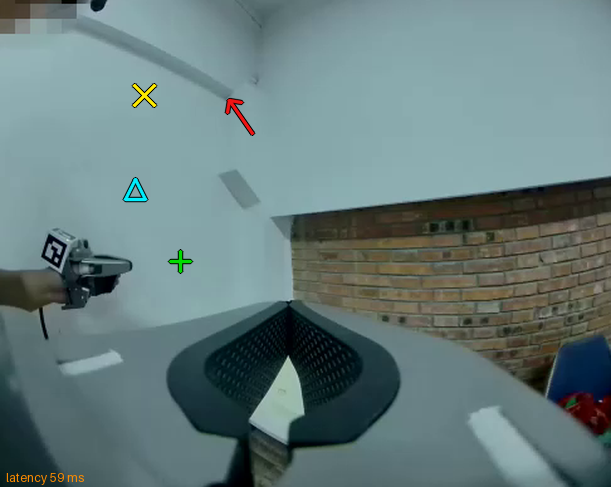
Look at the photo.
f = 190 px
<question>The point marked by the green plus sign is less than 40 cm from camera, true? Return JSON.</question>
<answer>{"answer": false}</answer>
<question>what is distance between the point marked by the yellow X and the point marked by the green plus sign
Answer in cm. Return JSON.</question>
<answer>{"answer_cm": 76.0}</answer>
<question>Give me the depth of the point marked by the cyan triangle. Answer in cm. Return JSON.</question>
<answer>{"answer_cm": 54.5}</answer>
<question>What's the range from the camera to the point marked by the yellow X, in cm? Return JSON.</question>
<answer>{"answer_cm": 49.3}</answer>
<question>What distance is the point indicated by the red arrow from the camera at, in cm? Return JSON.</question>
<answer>{"answer_cm": 83.7}</answer>
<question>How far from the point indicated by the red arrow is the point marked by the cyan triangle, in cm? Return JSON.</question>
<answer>{"answer_cm": 72.1}</answer>
